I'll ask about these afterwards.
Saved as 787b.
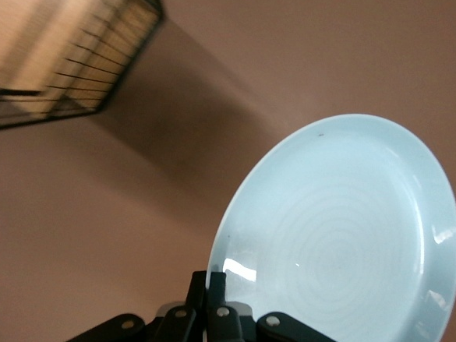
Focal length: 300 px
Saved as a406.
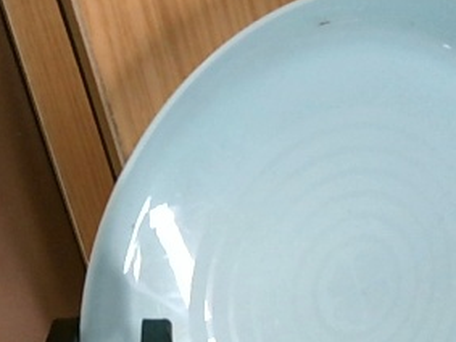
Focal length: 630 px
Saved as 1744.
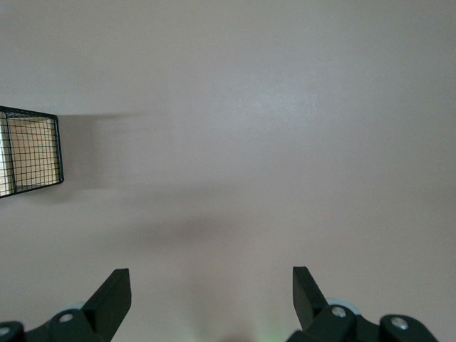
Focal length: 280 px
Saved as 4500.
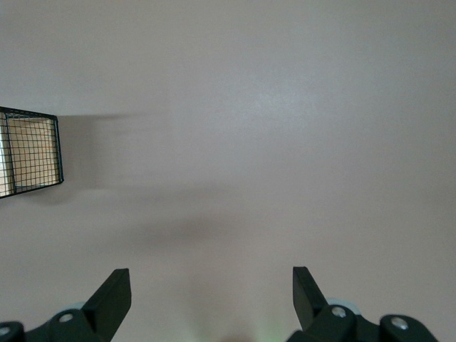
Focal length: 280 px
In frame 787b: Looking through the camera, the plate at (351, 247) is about 186 millimeters away.
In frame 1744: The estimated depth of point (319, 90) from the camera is 614 millimeters.
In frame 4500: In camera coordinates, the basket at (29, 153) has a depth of 551 millimeters.
